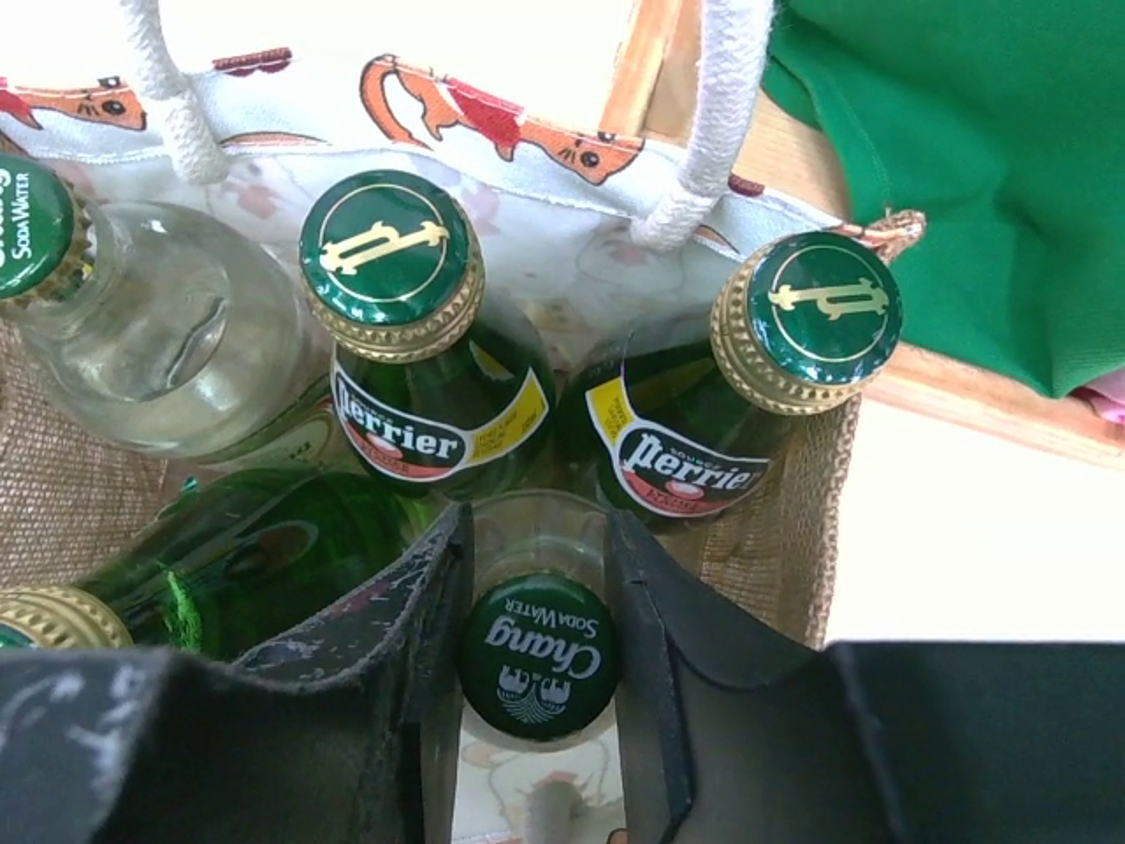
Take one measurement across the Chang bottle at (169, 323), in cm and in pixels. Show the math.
Physical span ≈ 6.0 cm
Edge pixels: (131, 446), (203, 215)
Span in the image = √((203 − 131)² + (446 − 215)²) = 242 px
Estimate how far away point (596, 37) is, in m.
0.32
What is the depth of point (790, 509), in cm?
16.3
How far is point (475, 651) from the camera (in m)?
0.11
